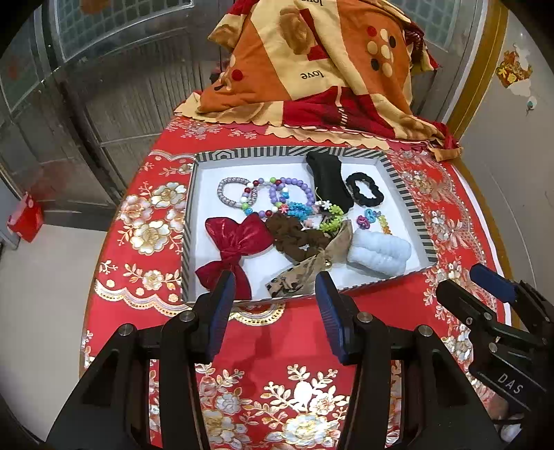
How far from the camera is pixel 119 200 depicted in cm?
108.8

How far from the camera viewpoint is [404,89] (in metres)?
0.451

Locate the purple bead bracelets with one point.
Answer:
(294, 185)

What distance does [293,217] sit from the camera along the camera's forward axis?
0.273 m

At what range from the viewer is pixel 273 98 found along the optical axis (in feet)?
1.375

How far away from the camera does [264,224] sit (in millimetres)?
264

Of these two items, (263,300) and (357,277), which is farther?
(357,277)

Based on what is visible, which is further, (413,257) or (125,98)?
(125,98)

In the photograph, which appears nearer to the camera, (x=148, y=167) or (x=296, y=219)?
(x=296, y=219)

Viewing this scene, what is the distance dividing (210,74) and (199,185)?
0.510 meters

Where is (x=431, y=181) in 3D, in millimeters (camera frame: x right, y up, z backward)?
(345, 100, -368)

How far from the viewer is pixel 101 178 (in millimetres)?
888

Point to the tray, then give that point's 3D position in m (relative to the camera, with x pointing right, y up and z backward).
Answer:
(189, 221), at (-0.106, 0.006, -0.254)

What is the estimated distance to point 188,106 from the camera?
0.434 metres

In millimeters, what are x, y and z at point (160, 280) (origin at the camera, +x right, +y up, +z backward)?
(-143, -69, -236)

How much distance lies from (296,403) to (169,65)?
2.918ft

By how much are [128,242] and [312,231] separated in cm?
25.6

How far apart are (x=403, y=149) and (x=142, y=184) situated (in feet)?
1.804

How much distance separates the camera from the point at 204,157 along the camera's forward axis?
0.311m
